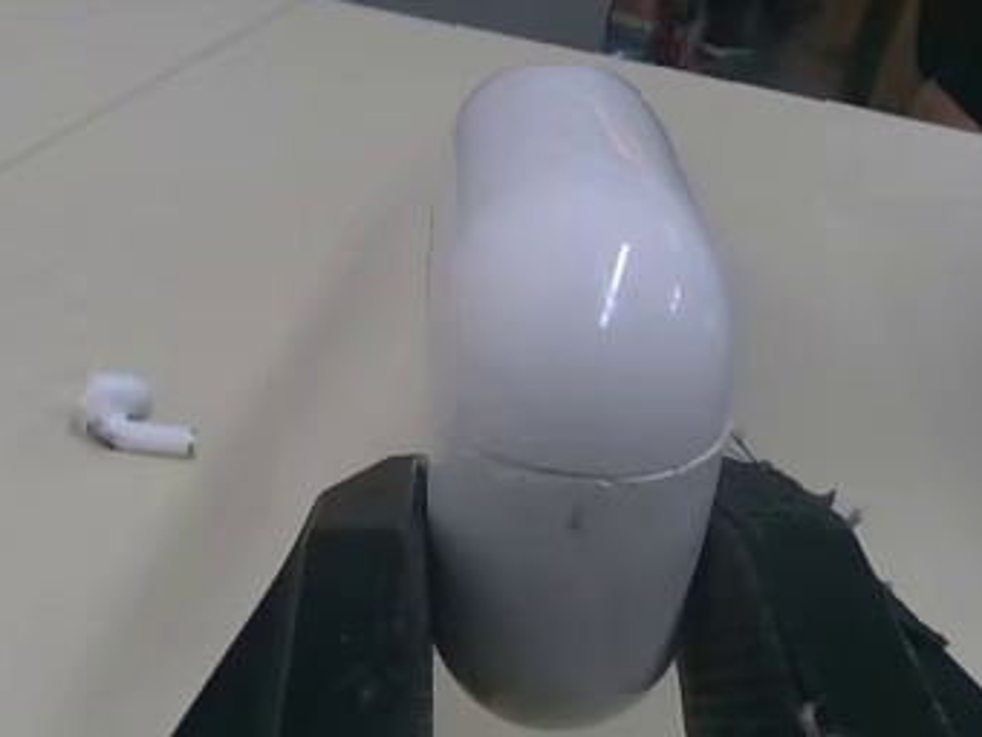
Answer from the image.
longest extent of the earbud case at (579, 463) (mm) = 51
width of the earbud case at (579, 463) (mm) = 19
